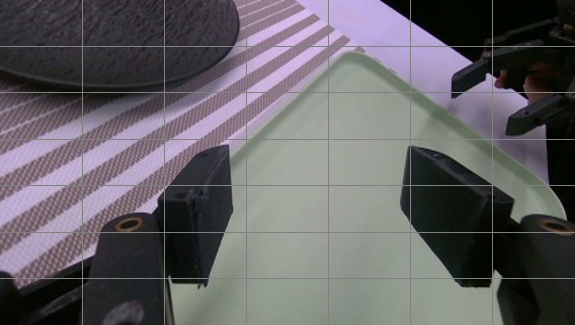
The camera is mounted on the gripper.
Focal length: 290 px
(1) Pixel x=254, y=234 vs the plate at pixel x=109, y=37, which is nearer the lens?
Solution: pixel x=254, y=234
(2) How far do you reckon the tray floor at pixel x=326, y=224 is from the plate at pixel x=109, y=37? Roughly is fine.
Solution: 20 cm
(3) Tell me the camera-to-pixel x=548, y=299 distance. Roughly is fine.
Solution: 5 cm
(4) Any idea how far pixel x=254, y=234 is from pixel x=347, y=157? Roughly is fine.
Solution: 10 cm
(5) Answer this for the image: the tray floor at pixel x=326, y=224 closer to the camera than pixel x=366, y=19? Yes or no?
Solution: yes
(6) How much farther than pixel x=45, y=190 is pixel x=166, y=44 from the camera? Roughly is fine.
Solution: 7 cm
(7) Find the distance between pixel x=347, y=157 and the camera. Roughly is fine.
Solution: 23 cm
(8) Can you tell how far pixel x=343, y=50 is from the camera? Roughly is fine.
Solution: 33 cm
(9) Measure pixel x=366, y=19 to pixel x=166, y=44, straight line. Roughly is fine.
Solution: 29 cm
